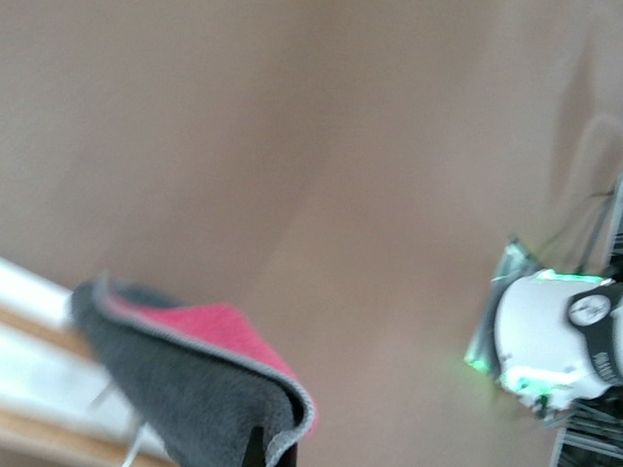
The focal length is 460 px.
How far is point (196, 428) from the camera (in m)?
0.182
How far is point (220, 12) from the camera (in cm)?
41.4
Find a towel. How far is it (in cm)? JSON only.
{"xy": [197, 375], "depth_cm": 19.3}
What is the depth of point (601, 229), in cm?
78.7
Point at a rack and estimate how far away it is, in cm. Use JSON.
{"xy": [2, 366], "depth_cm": 31.5}
